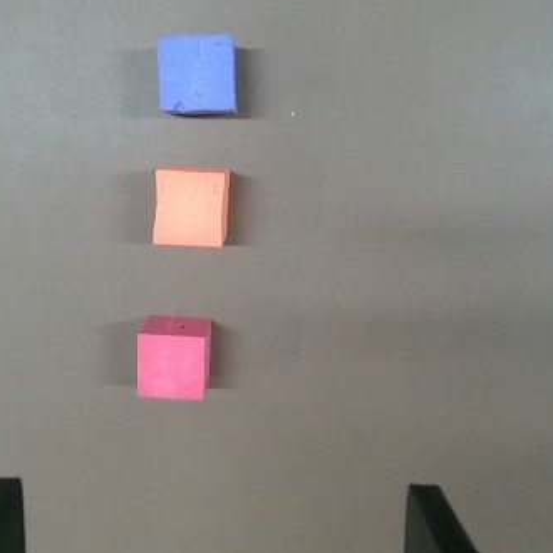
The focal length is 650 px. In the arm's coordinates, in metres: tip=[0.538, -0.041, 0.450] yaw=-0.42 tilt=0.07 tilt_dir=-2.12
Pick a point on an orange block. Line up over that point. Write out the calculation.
Orange block: at (190, 196)
Where the gripper would land: (250, 267)
Error right in the image ≈ -0.048 m
Error up in the image ≈ 0.070 m
Image right, in the arm's axes = (cos(yaw), sin(yaw)) = (cos(-0.42), sin(-0.42)) = (0.913, -0.408)
Image up, in the arm's axes = (-sin(yaw), cos(yaw)) = (0.408, 0.913)
Move = error right × image right + error up × image up = -0.048 × (0.913, -0.408) + 0.070 × (0.408, 0.913) = (-0.015, 0.083) m
Target = tip + move = (0.538, -0.041) + (-0.015, 0.083) = (0.523, 0.042) m
Distance to move = √((-0.015)² + 0.083²) = 0.084 m
Already lined up (within 0.02 m)? 0.084 ≥ 0.02, so no
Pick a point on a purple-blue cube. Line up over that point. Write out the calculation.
Purple-blue cube: at (196, 66)
Where the gripper would land: (250, 267)
Error right in the image ≈ -0.038 m
Error up in the image ≈ 0.175 m
Image right, in the arm's axes = (cos(yaw), sin(yaw)) = (cos(-0.42), sin(-0.42)) = (0.913, -0.408)
Image up, in the arm's axes = (-sin(yaw), cos(yaw)) = (0.408, 0.913)
Move = error right × image right + error up × image up = -0.038 × (0.913, -0.408) + 0.175 × (0.408, 0.913) = (0.037, 0.175) m
Target = tip + move = (0.538, -0.041) + (0.037, 0.175) = (0.575, 0.134) m
Distance to move = √(0.037² + 0.175²) = 0.179 m
Already lined up (within 0.02 m)? 0.179 ≥ 0.02, so no
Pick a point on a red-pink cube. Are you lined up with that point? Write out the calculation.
Red-pink cube: at (171, 342)
Where the gripper would land: (250, 267)
Error right in the image ≈ -0.068 m
Error up in the image ≈ -0.058 m
Image right, in the arm's axes = (cos(yaw), sin(yaw)) = (cos(-0.42), sin(-0.42)) = (0.913, -0.408)
Image up, in the arm's axes = (-sin(yaw), cos(yaw)) = (0.408, 0.913)
Move = error right × image right + error up × image up = -0.068 × (0.913, -0.408) + (-0.058) × (0.408, 0.913) = (-0.086, -0.025) m
Target = tip + move = (0.538, -0.041) + (-0.086, -0.025) = (0.452, -0.066) m
Distance to move = √((-0.086)² + (-0.025)²) = 0.090 m
Lined up (within 0.02 m)? 0.090 ≥ 0.02, so no
